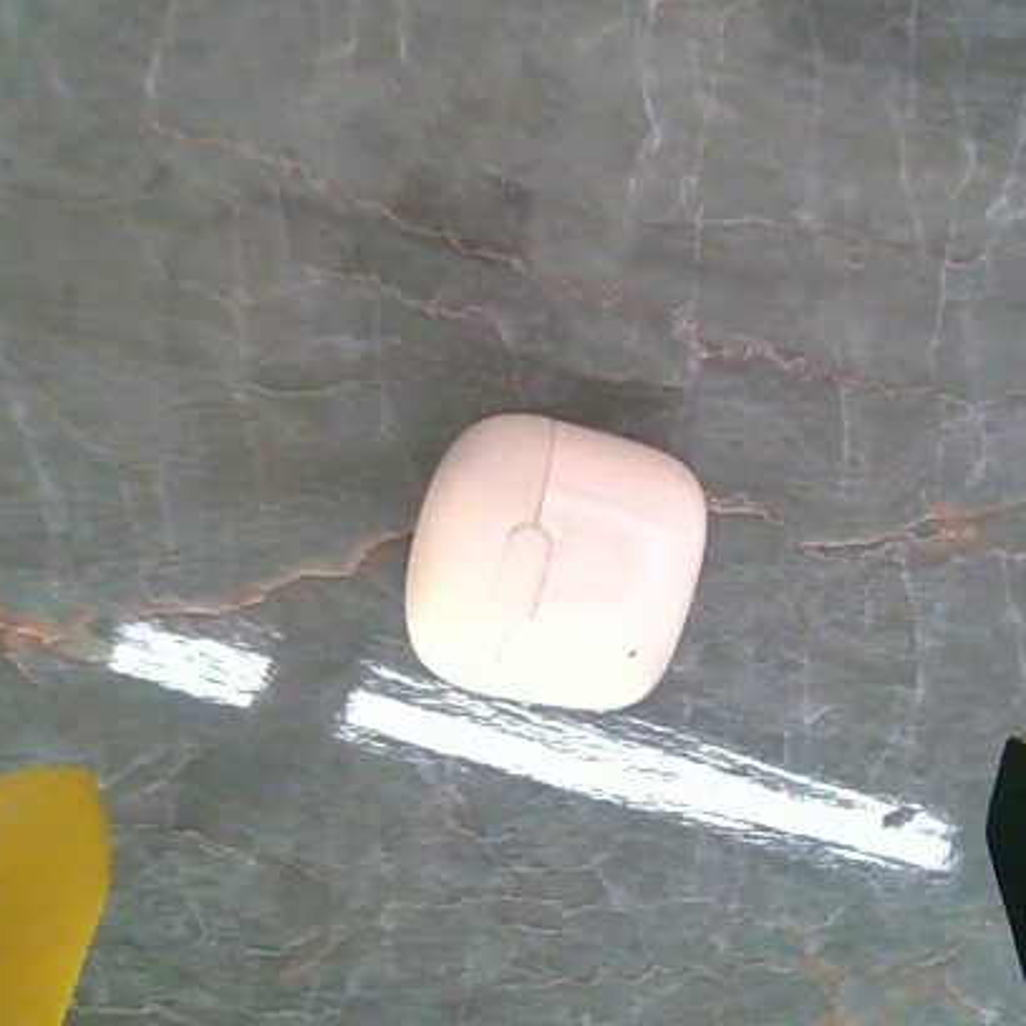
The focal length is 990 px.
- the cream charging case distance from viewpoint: 149 millimeters
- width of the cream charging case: 43 millimeters
